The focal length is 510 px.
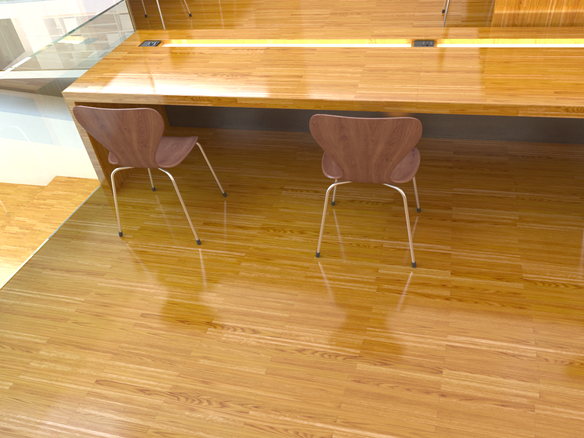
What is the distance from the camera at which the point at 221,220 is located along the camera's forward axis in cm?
246

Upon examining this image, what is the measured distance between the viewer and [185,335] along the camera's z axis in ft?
6.40

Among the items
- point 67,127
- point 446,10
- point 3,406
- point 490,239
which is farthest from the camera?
point 446,10

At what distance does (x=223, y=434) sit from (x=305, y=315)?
1.77 ft

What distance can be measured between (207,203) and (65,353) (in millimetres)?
970

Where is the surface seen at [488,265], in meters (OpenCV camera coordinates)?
(0.80, 0.19, 2.07)

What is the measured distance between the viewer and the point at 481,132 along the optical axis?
108 inches

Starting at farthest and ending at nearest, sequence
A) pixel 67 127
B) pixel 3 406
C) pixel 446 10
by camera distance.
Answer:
pixel 446 10
pixel 67 127
pixel 3 406

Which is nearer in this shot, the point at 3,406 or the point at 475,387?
the point at 475,387

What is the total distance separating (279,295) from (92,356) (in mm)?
750

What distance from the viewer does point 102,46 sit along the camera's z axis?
265 centimetres

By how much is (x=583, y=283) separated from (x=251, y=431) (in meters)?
1.37

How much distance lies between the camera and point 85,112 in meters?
1.99

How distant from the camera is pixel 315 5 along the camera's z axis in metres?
3.58

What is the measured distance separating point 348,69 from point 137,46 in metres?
1.19

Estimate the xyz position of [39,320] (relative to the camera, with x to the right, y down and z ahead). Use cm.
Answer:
(-104, 42, 208)

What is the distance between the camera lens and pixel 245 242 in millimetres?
2324

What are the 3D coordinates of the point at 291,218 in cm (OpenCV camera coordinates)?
(0, 0, 242)

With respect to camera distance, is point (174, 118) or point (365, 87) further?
point (174, 118)

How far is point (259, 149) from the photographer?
9.57ft

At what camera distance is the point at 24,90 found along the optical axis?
87.5 inches

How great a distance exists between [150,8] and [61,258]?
93.5 inches

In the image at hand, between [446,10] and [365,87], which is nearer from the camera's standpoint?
[365,87]
